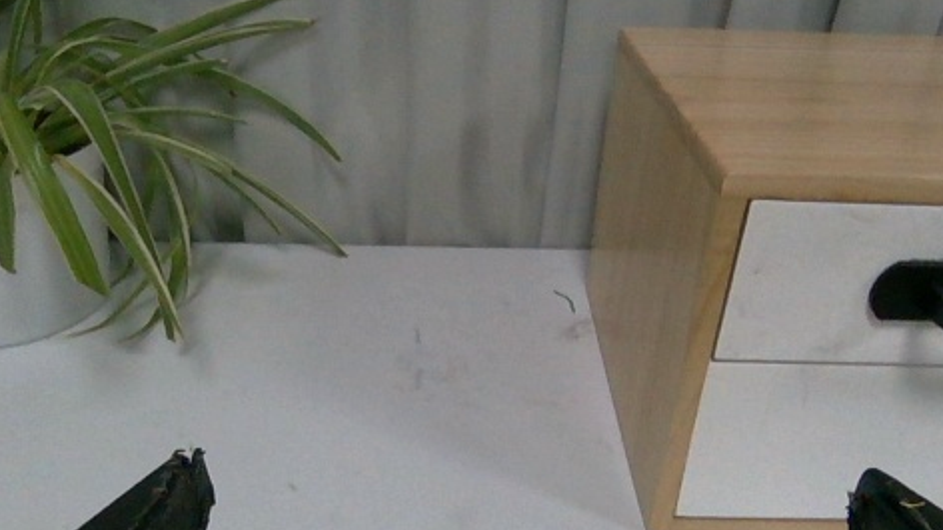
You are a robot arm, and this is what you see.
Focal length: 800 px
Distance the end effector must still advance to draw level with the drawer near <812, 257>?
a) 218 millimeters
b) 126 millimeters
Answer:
a
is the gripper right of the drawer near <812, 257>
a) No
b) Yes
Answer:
a
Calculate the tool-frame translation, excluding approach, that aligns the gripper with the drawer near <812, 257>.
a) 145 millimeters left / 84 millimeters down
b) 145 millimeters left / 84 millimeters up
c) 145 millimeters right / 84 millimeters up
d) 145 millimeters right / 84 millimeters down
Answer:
d
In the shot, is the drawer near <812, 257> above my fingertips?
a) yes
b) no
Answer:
a
